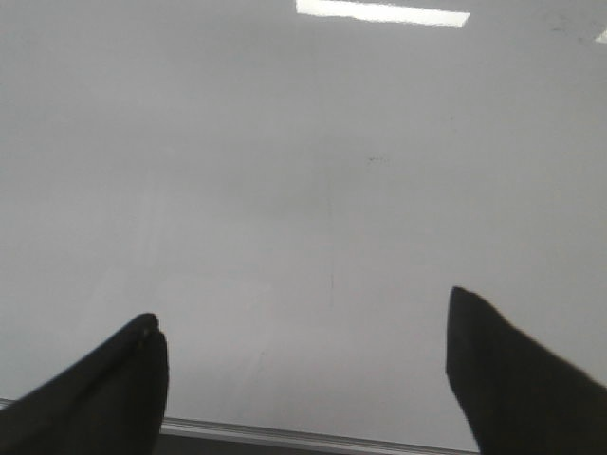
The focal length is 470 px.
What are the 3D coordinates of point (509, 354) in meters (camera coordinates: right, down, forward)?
(0.039, 0.026, 0.088)

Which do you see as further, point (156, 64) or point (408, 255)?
point (408, 255)

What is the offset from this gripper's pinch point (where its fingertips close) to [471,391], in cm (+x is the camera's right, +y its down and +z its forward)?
(3.5, 0.7, -1.3)

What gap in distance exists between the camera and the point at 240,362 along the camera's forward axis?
14.94 inches

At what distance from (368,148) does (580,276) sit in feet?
0.566

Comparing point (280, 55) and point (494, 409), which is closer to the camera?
point (494, 409)

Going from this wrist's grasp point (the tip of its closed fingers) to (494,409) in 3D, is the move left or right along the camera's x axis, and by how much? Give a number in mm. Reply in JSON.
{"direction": "right", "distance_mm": 35}

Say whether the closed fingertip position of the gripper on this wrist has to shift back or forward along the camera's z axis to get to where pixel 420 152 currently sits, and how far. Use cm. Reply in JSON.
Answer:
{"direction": "forward", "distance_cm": 18.8}

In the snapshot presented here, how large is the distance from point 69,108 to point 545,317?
1.179ft

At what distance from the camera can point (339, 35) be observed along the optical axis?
0.283 metres

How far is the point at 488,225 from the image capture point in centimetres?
31.7

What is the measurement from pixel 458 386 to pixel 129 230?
0.929 feet

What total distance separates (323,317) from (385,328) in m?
0.047

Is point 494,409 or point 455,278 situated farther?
point 455,278

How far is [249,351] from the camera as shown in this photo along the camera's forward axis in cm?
37.4

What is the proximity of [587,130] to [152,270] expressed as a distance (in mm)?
310

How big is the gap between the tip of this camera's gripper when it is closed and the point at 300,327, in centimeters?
25.1

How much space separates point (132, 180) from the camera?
12.85 inches

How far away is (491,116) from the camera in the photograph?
29.3 centimetres

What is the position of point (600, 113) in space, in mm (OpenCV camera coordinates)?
(183, -63, 286)

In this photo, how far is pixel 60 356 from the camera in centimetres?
39.3

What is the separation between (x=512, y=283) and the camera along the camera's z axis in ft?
1.085

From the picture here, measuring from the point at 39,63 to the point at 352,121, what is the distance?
0.672ft

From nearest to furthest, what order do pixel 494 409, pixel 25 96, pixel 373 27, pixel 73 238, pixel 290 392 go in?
1. pixel 494 409
2. pixel 373 27
3. pixel 25 96
4. pixel 73 238
5. pixel 290 392

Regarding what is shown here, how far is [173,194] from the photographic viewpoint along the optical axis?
32.8 cm

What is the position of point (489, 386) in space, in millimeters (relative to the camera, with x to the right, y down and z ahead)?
(38, 34, 94)

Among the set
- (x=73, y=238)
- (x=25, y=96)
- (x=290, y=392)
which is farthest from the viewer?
(x=290, y=392)
